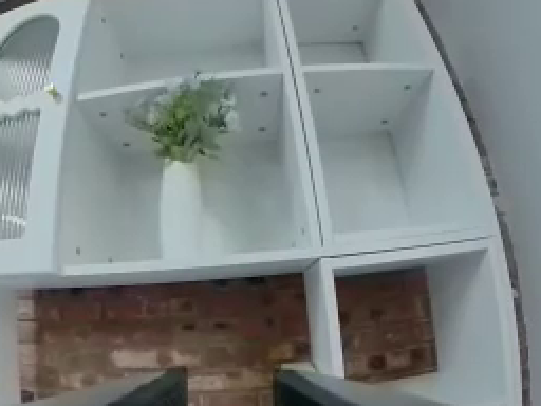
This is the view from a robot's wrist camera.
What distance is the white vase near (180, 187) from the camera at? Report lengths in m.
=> The depth is 0.549 metres.
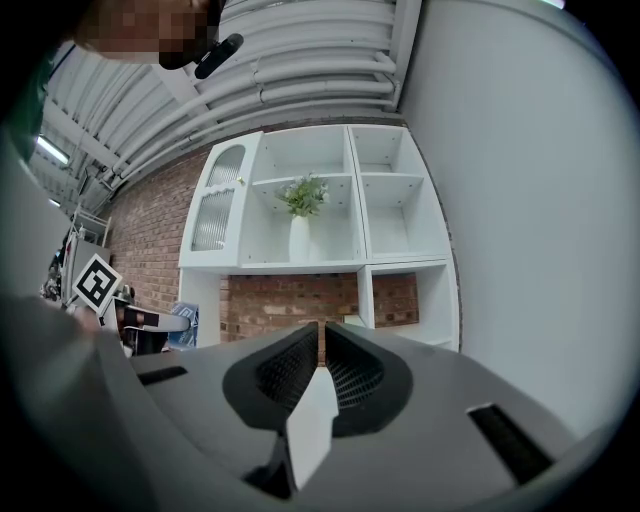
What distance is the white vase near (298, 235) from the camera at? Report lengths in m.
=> The depth is 0.533 metres.
